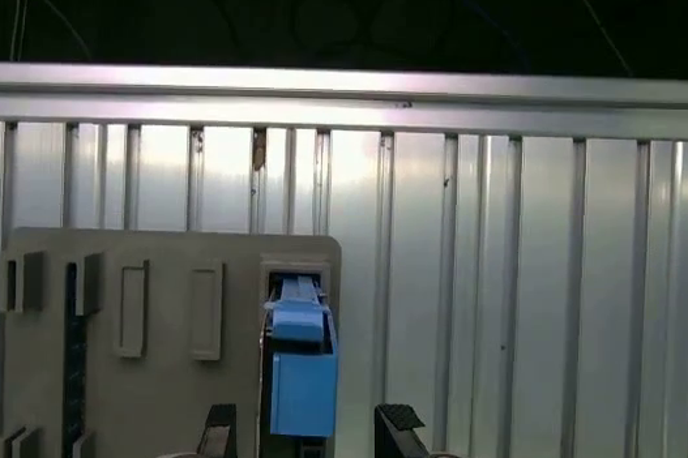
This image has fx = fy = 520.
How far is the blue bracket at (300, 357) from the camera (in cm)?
16.2
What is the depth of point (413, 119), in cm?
32.1
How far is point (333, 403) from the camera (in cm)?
16.5
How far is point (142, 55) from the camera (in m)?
1.04
